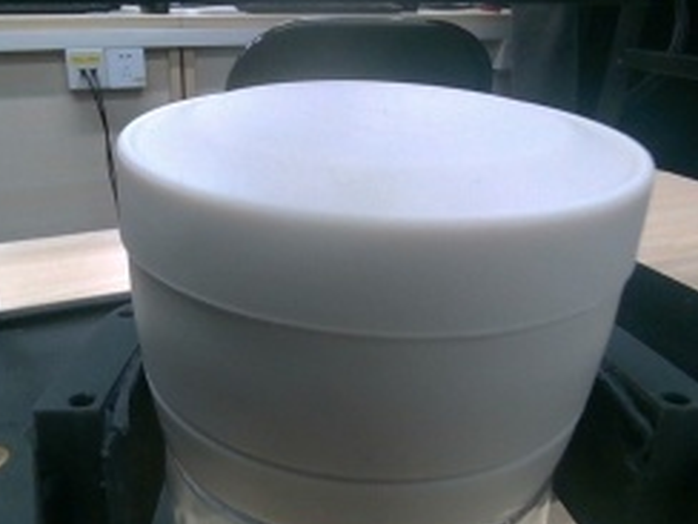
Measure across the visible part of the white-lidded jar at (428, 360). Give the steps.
True size ≈ 5.1 cm
Edge pixels: (144, 360), (599, 360)
Apparent size = 599 − 144 = 455 px
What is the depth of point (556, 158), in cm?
6.5
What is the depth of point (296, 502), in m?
0.067
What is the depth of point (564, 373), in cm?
6.4
